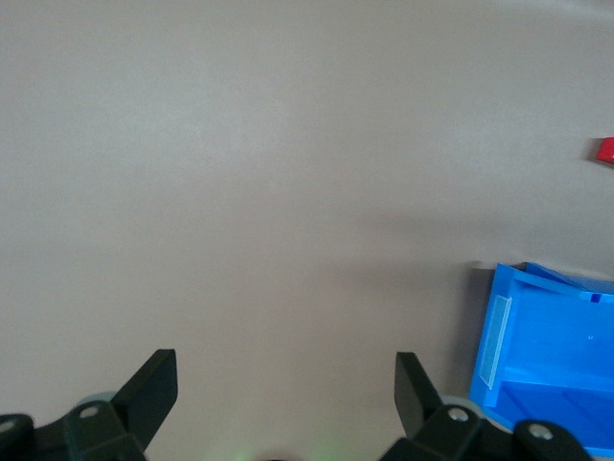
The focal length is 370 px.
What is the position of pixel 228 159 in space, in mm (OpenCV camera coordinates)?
(-132, -122, 606)

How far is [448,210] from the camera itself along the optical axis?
2.021 feet

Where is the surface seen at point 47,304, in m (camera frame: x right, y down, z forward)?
(-0.465, 0.124, 0.652)

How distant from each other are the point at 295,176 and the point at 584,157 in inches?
18.52

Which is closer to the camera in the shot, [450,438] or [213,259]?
[450,438]

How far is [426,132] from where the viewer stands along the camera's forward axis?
596 millimetres

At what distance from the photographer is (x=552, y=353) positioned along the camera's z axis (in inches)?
25.63

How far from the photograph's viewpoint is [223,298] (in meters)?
0.645

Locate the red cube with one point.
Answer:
[604, 150]

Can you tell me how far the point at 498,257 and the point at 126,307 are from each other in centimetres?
64.9

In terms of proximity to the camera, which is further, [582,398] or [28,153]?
[582,398]

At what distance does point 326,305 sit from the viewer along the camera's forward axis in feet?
2.117

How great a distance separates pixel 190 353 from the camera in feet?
2.178

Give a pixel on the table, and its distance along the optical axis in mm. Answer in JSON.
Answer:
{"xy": [286, 369], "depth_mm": 666}

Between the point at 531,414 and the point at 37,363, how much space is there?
2.805ft

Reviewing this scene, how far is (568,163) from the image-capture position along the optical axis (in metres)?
0.601

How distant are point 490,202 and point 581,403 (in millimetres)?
381

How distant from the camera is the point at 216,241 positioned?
62.9 centimetres
